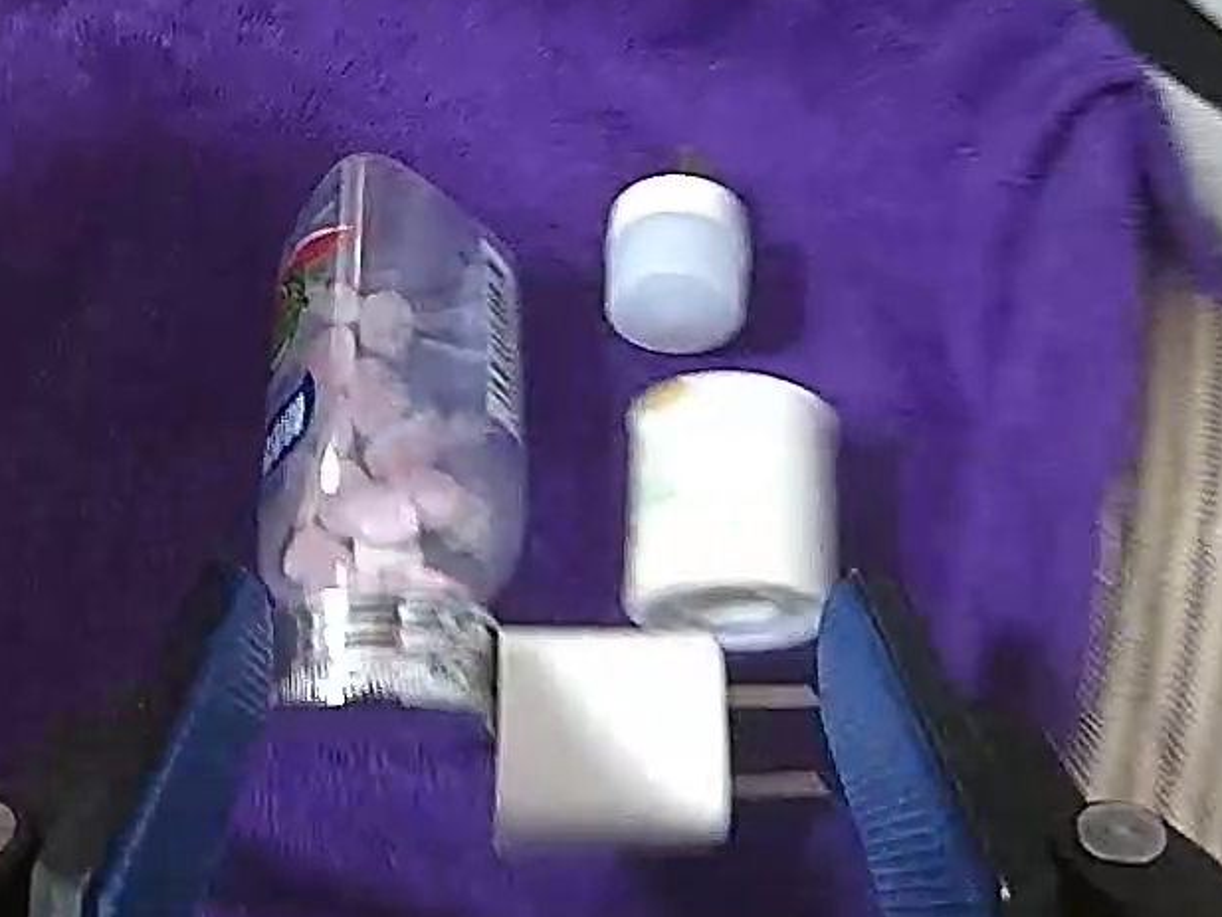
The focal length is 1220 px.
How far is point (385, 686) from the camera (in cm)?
14.2
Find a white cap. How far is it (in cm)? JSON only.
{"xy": [680, 258], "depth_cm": 19.3}
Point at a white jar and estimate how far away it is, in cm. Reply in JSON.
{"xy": [727, 500], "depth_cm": 16.1}
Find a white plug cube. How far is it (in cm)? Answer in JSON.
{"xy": [614, 741], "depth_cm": 14.2}
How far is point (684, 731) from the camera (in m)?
0.14
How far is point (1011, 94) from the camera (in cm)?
21.7
